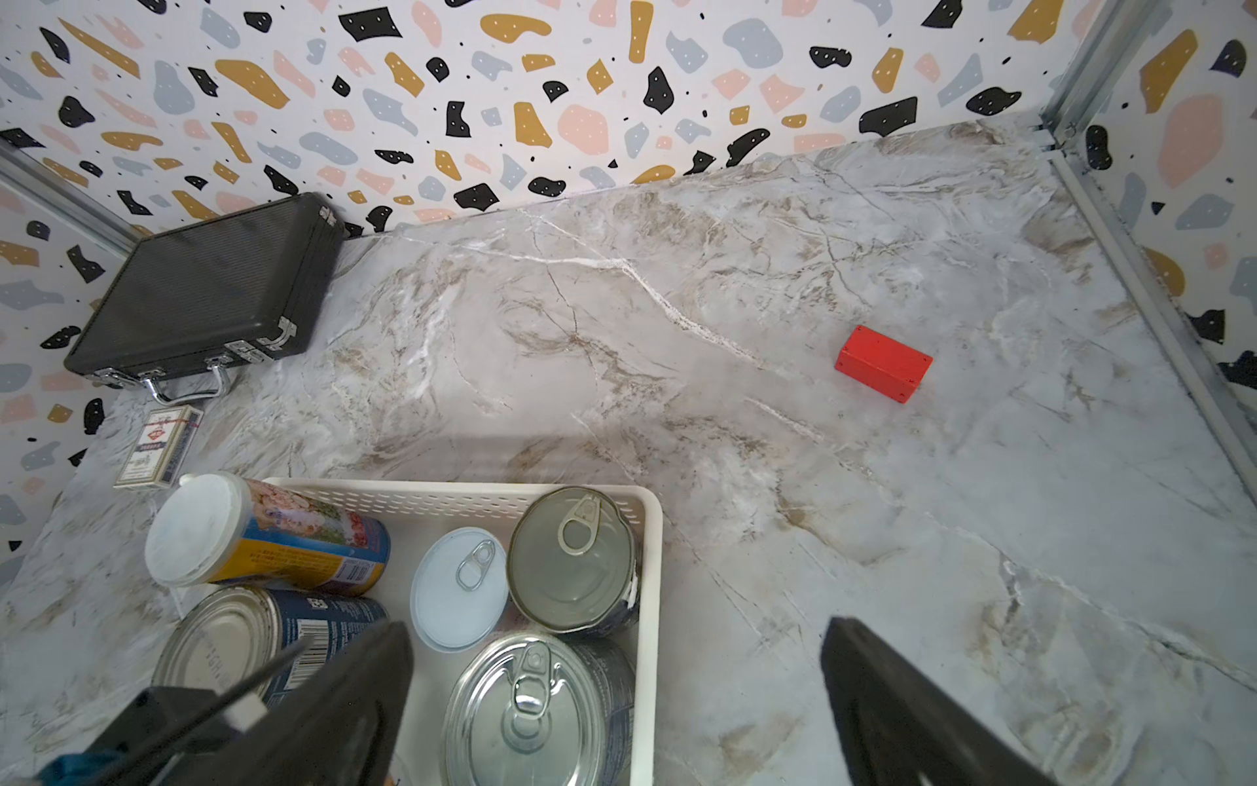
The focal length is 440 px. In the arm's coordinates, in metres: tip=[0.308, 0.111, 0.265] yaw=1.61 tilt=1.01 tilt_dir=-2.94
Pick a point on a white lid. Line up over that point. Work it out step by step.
White lid: at (460, 577)
Where the gripper would land: (713, 660)
Offset right in the image ≈ -0.165 m
Offset up in the image ≈ 0.046 m
Image right, in the arm's axes = (cos(yaw), sin(yaw)) = (cos(1.61), sin(1.61)) = (-0.039, 0.999)
Image up, in the arm's axes = (-sin(yaw), cos(yaw)) = (-0.999, -0.039)
Move = offset right × image right + offset up × image up = -0.165 × (-0.039, 0.999) + 0.046 × (-0.999, -0.039) = (-0.040, -0.167) m
Goal = tip + move = (0.308, 0.111) + (-0.040, -0.167) = (0.268, -0.056) m
Distance to move = √((-0.040)² + (-0.167)²) = 0.172 m
Lined up before the move (within 0.02 m)? 0.172 ≥ 0.02, so no
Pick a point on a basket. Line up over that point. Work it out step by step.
Basket: at (421, 503)
Where the gripper would land: (713, 660)
Offset right in the image ≈ -0.218 m
Offset up in the image ≈ 0.101 m
Image right, in the arm's axes = (cos(yaw), sin(yaw)) = (cos(1.61), sin(1.61)) = (-0.039, 0.999)
Image up, in the arm's axes = (-sin(yaw), cos(yaw)) = (-0.999, -0.039)
Move = offset right × image right + offset up × image up = -0.218 × (-0.039, 0.999) + 0.101 × (-0.999, -0.039) = (-0.092, -0.222) m
Goal = tip + move = (0.308, 0.111) + (-0.092, -0.222) = (0.216, -0.111) m
Distance to move = √((-0.092)² + (-0.222)²) = 0.240 m
Lined up before the move (within 0.02 m)? 0.240 ≥ 0.02, so no
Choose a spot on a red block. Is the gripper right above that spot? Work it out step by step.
Red block: at (874, 358)
Where the gripper would land: (713, 660)
Offset right in the image ≈ 0.145 m
Offset up in the image ≈ 0.190 m
Image right, in the arm's axes = (cos(yaw), sin(yaw)) = (cos(1.61), sin(1.61)) = (-0.039, 0.999)
Image up, in the arm's axes = (-sin(yaw), cos(yaw)) = (-0.999, -0.039)
Move = offset right × image right + offset up × image up = 0.145 × (-0.039, 0.999) + 0.190 × (-0.999, -0.039) = (-0.195, 0.137) m
Goal = tip + move = (0.308, 0.111) + (-0.195, 0.137) = (0.113, 0.248) m
Distance to move = √((-0.195)² + 0.137²) = 0.238 m
Lined up (within 0.02 m)? 0.238 ≥ 0.02, so no
